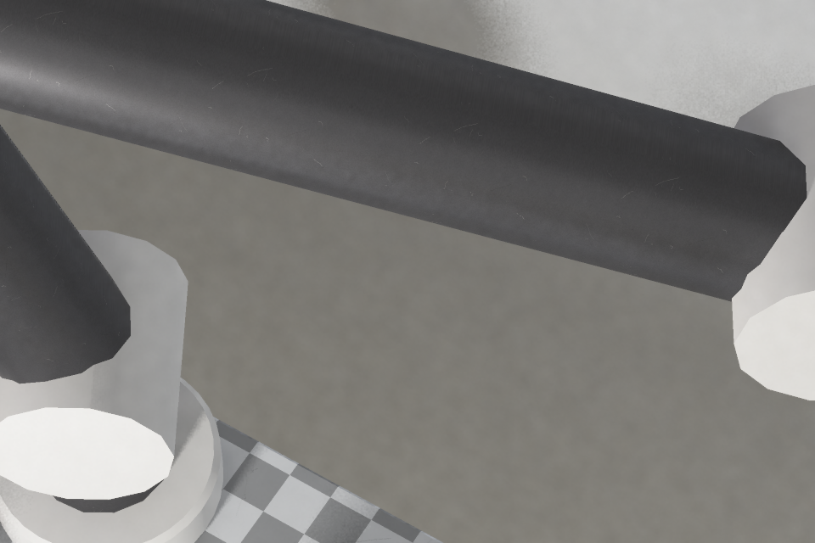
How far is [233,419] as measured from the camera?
2526 mm

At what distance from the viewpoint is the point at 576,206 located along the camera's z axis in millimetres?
1280

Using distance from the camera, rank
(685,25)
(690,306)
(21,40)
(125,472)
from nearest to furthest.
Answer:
(21,40) → (125,472) → (685,25) → (690,306)

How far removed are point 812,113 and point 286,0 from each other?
68.7 centimetres

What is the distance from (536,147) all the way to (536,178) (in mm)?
15

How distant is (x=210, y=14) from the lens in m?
1.26

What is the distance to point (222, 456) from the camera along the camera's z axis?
167.3cm

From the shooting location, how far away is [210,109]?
49.40 inches

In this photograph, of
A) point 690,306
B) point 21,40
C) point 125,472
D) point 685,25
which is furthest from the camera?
point 690,306

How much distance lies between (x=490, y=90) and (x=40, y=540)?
491mm

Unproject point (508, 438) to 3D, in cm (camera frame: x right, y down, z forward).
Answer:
(8.3, 13.6, 225.2)

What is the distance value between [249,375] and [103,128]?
1.18 metres

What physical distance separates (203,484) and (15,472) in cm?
13.3

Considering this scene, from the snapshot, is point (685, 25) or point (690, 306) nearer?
point (685, 25)

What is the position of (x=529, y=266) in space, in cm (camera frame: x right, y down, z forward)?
(9.0, -0.3, 202.7)

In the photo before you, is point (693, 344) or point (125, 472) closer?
point (125, 472)

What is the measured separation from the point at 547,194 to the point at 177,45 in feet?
0.60

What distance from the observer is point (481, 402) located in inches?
87.83

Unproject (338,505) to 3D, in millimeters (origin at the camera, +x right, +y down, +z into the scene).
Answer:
(-42, 142, 1671)

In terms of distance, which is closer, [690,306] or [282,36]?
[282,36]

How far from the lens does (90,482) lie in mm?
1560

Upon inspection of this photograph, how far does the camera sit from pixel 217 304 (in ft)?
7.75

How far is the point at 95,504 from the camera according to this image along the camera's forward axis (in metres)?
1.62
